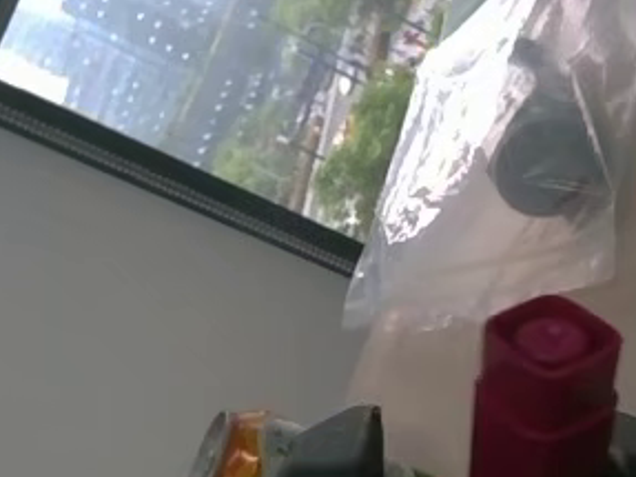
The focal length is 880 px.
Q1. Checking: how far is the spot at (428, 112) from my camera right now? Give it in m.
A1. 0.537 m

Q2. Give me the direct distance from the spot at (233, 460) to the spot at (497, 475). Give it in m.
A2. 0.287 m

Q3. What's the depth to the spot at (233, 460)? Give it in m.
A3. 0.351 m

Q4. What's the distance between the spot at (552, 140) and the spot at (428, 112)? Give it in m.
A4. 0.170 m

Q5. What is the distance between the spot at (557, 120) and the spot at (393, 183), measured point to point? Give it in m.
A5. 0.212 m

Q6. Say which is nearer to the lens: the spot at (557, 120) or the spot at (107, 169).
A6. The spot at (557, 120)

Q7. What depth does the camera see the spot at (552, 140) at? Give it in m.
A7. 0.374 m

